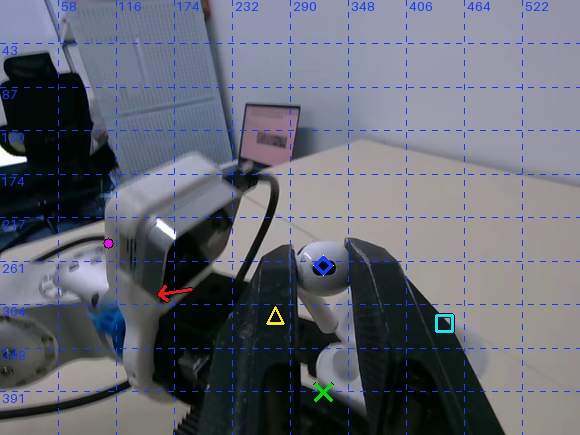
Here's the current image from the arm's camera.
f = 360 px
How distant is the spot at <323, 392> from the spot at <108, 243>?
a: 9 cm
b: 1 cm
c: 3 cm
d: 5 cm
a: 9 cm

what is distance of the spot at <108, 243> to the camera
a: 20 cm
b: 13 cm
b: 13 cm

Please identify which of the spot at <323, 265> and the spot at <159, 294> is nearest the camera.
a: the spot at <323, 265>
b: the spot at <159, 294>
a: the spot at <323, 265>

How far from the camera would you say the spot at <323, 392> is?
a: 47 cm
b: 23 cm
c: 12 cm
c: 12 cm

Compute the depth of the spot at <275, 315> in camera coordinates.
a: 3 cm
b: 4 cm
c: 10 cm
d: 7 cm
d: 7 cm

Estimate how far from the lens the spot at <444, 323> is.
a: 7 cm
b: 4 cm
a: 7 cm

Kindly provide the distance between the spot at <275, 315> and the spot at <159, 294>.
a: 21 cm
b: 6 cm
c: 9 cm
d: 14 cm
c: 9 cm

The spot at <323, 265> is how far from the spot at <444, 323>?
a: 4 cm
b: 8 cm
a: 4 cm

